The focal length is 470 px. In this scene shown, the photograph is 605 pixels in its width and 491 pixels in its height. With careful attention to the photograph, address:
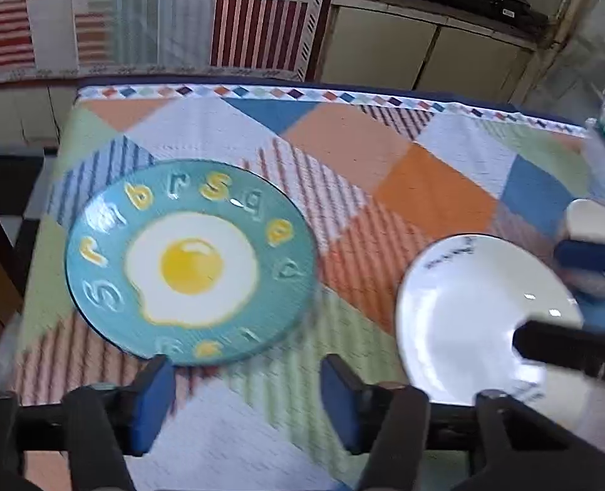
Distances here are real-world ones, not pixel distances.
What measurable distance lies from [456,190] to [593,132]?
0.994 ft

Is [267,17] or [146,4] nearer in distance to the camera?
[146,4]

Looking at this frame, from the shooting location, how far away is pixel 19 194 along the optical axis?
4.192 ft

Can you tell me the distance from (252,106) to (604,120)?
0.516 metres

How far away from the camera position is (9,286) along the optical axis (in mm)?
565

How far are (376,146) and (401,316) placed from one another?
0.837ft

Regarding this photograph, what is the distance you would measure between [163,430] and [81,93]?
41.0 cm

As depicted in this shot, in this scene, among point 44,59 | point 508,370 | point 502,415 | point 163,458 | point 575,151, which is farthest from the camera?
point 44,59

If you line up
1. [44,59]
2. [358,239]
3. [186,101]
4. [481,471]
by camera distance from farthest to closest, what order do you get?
1. [44,59]
2. [186,101]
3. [358,239]
4. [481,471]

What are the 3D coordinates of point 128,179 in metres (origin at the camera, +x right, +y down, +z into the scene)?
(-0.151, -0.059, 0.388)

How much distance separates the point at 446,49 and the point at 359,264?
1176 millimetres

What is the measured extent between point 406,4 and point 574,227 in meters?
1.014

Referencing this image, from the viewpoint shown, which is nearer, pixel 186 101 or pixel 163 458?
pixel 163 458

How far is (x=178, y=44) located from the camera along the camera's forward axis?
3.869 ft

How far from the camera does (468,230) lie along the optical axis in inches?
18.91

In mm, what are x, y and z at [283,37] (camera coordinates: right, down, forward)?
(-41, -584, 1227)

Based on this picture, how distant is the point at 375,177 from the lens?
497 millimetres

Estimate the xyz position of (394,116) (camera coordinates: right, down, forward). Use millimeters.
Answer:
(120, -164, 577)

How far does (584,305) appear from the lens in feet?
1.486

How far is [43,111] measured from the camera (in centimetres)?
123.9

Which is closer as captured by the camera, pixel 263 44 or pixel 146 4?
pixel 146 4

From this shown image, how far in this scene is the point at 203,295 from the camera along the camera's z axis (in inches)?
14.30

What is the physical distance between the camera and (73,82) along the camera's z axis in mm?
1189
